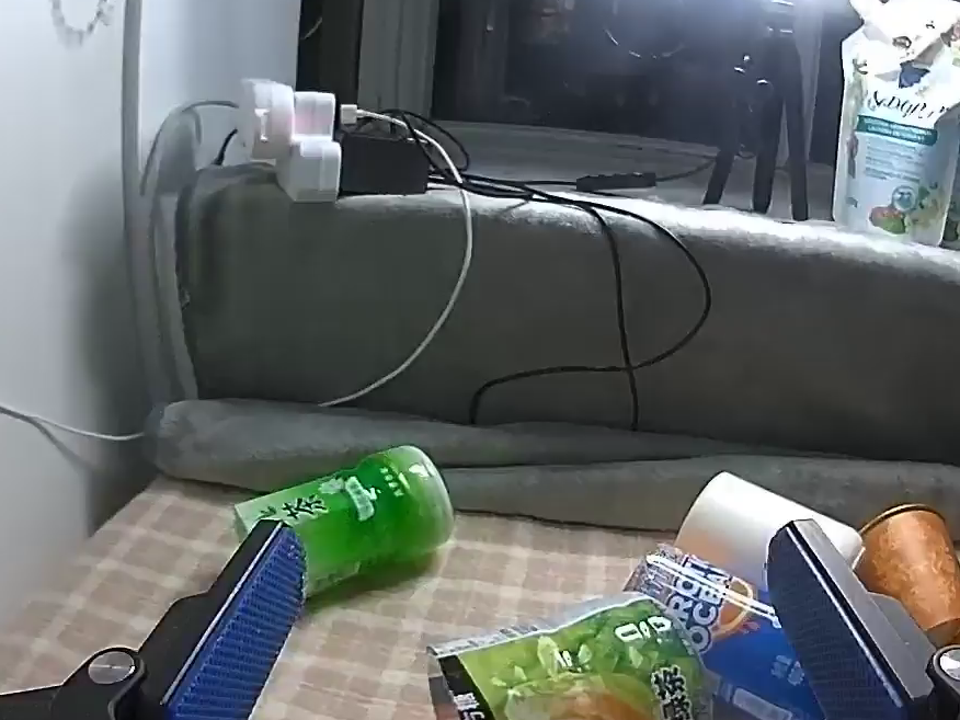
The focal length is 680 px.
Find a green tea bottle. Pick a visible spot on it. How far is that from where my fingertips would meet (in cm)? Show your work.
Where the fingertips would meet: at (536, 521), depth: about 13.1 cm
Green tea bottle: at (376, 514), depth: about 35.2 cm
Ahead = object depth - fingertip depth = 35.2 - 13.1 = 22.1 cm
Right of the fingertips: about -8.7 cm
Down from the fingertips: about 5.7 cm
Straight-line distance = sqrt(ahead^2 + right^2 + down^2) = sqrt(22.1^2 + (-8.7)^2 + 5.7^2) = 24.4 cm
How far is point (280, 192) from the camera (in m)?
0.434
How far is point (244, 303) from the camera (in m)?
0.459
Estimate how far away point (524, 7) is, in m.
1.110
